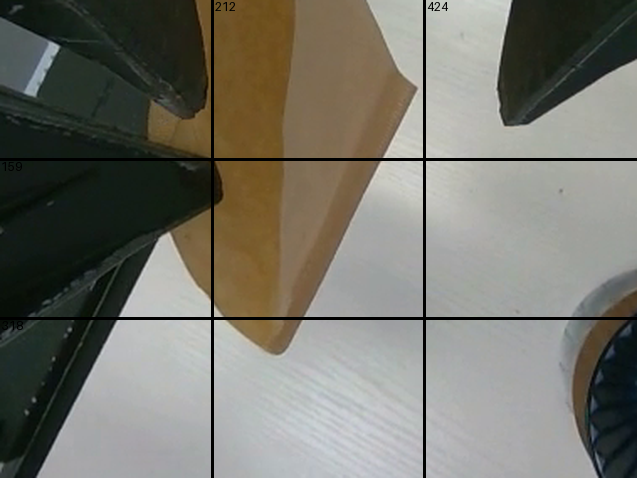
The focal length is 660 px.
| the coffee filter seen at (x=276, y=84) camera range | 17.1 centimetres |
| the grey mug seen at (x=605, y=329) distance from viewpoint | 26.4 centimetres |
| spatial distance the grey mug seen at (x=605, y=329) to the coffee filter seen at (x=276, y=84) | 17.6 centimetres |
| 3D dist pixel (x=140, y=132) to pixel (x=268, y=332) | 31.3 centimetres |
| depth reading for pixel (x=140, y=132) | 46.7 centimetres |
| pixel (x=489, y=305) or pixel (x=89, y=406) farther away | Pixel (x=89, y=406) |
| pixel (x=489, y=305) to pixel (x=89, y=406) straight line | 28.1 centimetres |
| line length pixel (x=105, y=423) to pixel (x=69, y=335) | 6.5 centimetres |
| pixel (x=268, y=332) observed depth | 19.4 centimetres |
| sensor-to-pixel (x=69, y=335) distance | 47.6 centimetres |
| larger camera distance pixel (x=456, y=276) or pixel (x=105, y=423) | Pixel (x=105, y=423) |
